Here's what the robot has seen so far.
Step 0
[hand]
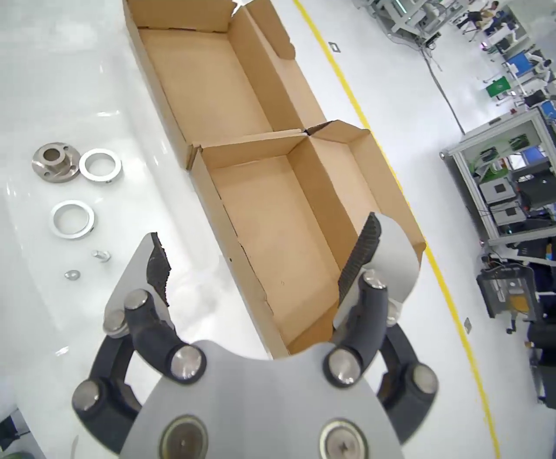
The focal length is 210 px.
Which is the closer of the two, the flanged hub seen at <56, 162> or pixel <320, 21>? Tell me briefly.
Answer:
That's the flanged hub seen at <56, 162>.
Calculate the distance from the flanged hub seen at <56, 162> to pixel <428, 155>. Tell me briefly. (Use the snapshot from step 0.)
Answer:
Around 293.9 cm, point to point.
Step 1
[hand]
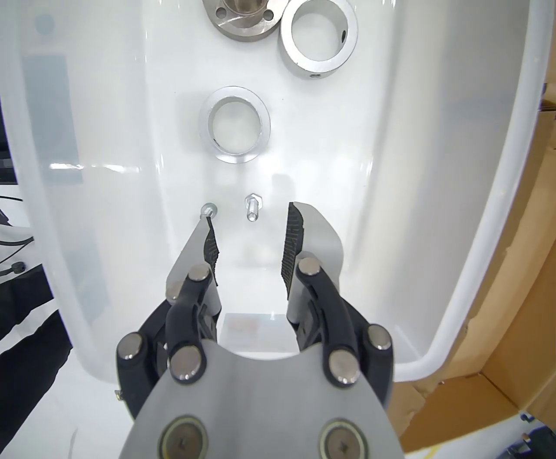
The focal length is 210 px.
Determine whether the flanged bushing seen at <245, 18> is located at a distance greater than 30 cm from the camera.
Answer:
no
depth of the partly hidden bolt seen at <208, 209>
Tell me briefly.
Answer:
It's about 17.6 cm away.
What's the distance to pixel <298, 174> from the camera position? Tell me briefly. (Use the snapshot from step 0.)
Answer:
Looks like 42.5 cm.
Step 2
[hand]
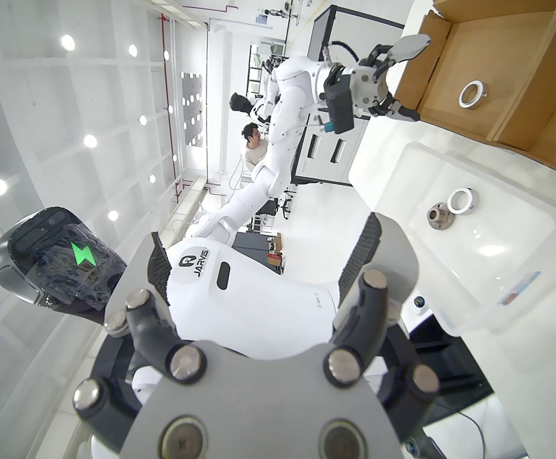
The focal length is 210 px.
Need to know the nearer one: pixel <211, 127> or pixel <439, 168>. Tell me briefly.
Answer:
Pixel <439, 168> is closer.
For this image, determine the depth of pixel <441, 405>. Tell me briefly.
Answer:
Roughly 64.9 cm.
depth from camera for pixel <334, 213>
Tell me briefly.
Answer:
I'd estimate 299.1 cm.
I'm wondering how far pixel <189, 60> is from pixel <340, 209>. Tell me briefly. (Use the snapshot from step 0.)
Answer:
About 40.7 cm, straight-line.
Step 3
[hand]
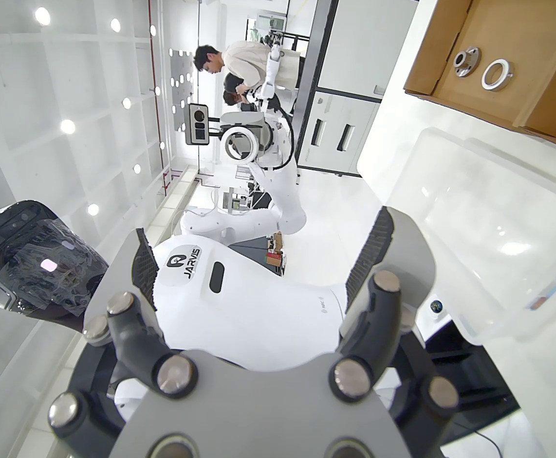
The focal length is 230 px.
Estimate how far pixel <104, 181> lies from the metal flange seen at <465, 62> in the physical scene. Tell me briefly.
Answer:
My estimate is 516.0 cm.
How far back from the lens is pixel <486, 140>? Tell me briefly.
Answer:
Approximately 39.3 cm.
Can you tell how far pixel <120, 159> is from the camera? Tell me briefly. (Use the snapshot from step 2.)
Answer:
Maybe 426.5 cm.
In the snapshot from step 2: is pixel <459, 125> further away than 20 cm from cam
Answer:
yes
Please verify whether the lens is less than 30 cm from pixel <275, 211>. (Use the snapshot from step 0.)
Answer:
no
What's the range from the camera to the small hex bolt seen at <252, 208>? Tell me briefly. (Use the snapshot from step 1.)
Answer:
Looks like 17.8 cm.
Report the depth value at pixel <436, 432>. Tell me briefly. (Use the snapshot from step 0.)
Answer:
Approximately 133.9 cm.
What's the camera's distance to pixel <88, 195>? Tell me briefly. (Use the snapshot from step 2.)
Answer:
367.8 cm, roughly.
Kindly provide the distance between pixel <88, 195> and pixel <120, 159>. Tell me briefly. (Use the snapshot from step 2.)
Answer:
Somewhere around 101.2 cm.
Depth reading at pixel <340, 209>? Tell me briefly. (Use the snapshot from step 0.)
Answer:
Roughly 37.9 cm from the viewpoint.
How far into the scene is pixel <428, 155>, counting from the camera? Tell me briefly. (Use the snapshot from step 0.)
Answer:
Somewhere near 221.5 cm.
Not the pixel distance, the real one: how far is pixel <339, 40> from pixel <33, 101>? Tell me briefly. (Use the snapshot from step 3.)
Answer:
About 409.4 cm, straight-line.
